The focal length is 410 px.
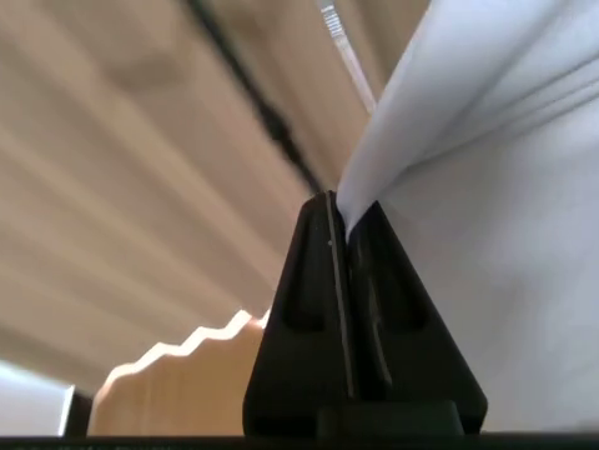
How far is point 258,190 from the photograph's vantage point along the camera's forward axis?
906 mm

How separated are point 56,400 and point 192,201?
3.730 feet

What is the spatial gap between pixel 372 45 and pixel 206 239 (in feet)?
1.94

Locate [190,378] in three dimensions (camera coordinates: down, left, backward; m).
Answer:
(0.539, 0.385, -1.439)

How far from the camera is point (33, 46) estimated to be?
62.7cm

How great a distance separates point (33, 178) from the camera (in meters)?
0.81

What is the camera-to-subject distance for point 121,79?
685 mm

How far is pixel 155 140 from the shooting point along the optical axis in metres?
0.78

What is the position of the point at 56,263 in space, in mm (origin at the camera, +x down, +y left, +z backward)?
(95, 606, -1023)

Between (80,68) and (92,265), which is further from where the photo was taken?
(92,265)

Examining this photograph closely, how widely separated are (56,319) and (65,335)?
10.4 cm

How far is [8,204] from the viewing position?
859 millimetres

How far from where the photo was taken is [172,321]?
1.31 meters

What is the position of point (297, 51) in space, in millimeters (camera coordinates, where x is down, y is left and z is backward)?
(-289, 3, -681)

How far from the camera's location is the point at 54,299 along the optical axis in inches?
44.88

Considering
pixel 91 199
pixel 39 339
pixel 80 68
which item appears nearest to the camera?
pixel 80 68

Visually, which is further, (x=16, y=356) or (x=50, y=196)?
(x=16, y=356)

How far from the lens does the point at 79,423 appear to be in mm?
1523

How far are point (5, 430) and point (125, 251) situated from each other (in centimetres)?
79.9

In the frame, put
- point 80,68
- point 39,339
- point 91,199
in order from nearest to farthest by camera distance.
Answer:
1. point 80,68
2. point 91,199
3. point 39,339

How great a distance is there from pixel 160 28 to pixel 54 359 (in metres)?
1.26

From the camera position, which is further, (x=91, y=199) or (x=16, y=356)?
(x=16, y=356)

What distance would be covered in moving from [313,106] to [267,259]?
1.572ft
